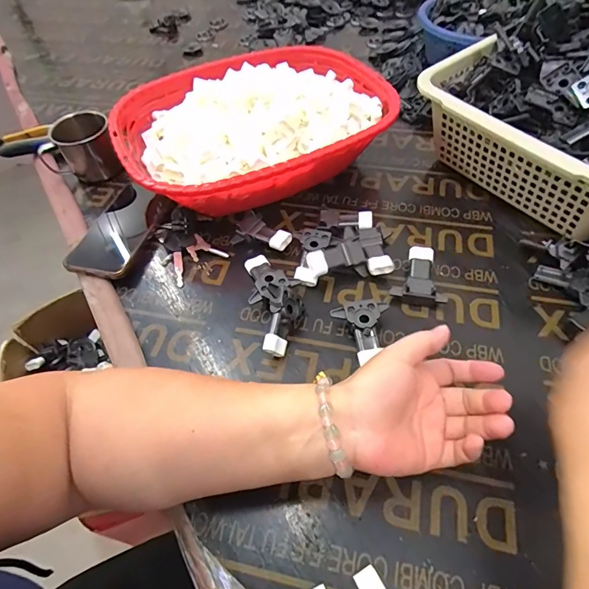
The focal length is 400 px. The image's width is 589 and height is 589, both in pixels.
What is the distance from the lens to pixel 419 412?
31.0cm

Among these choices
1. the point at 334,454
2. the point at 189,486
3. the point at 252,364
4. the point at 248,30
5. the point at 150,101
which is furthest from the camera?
the point at 248,30

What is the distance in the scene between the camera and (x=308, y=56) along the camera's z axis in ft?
1.974

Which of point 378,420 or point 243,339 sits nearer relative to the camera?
point 378,420

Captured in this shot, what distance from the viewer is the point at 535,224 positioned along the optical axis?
48.8cm

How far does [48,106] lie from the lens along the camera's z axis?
0.722 m

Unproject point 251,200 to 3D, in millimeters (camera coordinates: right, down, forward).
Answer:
(-53, -117, 505)

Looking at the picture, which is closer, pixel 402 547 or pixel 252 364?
pixel 402 547

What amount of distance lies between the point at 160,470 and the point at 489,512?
10.00 inches

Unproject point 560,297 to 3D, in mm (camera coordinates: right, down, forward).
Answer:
(279, 3, 424)

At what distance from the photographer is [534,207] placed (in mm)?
474

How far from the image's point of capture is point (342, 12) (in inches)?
34.00

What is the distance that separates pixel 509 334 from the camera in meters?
0.420

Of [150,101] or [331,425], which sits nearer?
[331,425]

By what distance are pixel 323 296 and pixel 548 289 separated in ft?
0.788

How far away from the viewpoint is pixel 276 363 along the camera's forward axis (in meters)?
0.400

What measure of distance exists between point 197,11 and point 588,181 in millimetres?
925

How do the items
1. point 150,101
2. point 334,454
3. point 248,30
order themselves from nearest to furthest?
1. point 334,454
2. point 150,101
3. point 248,30

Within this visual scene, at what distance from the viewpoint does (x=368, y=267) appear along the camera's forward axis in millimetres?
443

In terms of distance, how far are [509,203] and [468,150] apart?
83 millimetres

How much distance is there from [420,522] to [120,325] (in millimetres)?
341

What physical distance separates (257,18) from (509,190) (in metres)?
0.681

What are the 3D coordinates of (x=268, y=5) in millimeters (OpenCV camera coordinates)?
(-58, -642, 898)
